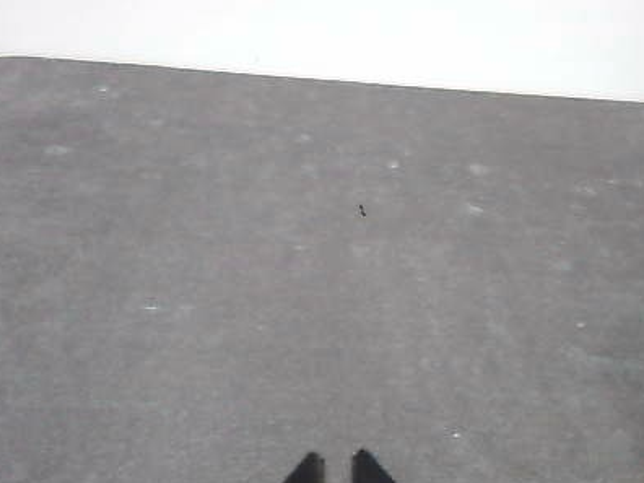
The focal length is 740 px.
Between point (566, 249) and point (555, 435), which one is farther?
point (566, 249)

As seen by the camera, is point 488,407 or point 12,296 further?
point 12,296

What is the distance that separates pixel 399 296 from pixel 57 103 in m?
0.36

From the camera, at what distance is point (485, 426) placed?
0.31 m

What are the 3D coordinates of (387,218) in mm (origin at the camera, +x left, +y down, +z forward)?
(-42, -15, 473)

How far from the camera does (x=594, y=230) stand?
482 millimetres

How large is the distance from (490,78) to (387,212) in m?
0.31

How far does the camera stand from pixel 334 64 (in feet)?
2.36

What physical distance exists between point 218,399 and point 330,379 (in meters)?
0.05

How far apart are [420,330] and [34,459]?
18.4 cm

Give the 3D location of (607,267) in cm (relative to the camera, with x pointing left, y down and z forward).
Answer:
(-17.0, 1.6, 43.8)

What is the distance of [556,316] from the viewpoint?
0.39 metres

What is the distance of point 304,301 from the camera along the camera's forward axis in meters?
0.38

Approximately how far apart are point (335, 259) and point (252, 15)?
1.170 ft

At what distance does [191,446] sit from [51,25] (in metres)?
0.53

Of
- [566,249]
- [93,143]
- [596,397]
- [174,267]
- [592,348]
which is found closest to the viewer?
[596,397]

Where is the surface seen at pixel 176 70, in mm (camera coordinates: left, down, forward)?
(136, -159, 712)

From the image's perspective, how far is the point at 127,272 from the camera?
391 mm

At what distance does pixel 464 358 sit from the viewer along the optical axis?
0.35m

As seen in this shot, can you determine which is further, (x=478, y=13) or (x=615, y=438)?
(x=478, y=13)

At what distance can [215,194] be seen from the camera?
19.09 inches

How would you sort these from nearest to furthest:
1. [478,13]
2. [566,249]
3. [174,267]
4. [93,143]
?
[174,267]
[566,249]
[93,143]
[478,13]

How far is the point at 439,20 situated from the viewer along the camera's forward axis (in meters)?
0.70
